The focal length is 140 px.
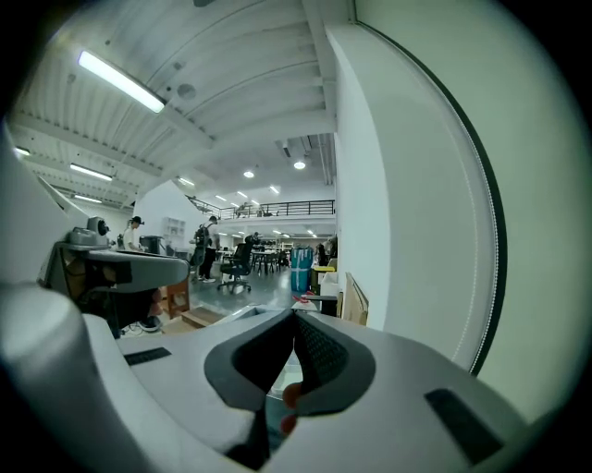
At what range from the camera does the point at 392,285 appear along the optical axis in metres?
0.16

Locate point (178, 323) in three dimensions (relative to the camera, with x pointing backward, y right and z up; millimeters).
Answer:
(-1282, -1510, -1114)

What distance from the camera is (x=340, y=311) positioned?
1131mm

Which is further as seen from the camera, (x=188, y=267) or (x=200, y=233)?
(x=200, y=233)

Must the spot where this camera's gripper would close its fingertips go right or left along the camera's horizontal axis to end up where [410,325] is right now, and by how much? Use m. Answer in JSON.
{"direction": "right", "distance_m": 0.171}

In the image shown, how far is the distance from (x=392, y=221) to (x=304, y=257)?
280.7 centimetres

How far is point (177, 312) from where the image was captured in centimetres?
155.0

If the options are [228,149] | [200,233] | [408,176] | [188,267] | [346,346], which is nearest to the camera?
[346,346]

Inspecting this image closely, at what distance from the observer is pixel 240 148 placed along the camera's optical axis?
1.88 metres

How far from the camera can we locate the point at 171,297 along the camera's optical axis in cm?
175.0

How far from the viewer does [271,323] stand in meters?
0.08

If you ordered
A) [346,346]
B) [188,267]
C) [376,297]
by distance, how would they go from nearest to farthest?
[346,346] → [188,267] → [376,297]

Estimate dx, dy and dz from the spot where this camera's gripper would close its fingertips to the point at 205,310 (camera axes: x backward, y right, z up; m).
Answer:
(-1.641, -1.359, -1.069)

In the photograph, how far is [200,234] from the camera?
296.5 cm

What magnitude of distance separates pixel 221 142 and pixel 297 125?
1.26 meters

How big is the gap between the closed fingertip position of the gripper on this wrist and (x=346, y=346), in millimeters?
61

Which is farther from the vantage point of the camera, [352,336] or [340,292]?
[340,292]

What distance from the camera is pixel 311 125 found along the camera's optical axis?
1.54 metres

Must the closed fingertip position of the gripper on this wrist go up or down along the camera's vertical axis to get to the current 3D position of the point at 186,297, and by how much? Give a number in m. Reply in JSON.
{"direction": "down", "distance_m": 0.913}

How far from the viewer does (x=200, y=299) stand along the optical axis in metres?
2.12

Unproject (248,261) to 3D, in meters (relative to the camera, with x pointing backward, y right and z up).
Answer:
(-2.778, -0.984, -0.512)

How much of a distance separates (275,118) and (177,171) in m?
2.29

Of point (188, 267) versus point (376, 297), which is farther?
point (376, 297)

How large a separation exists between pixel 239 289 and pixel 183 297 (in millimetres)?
1218

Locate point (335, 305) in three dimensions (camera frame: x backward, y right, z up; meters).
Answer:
(-0.408, 0.127, -0.218)

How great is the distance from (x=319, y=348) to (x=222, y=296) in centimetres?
296.6

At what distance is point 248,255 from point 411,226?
2.92 metres
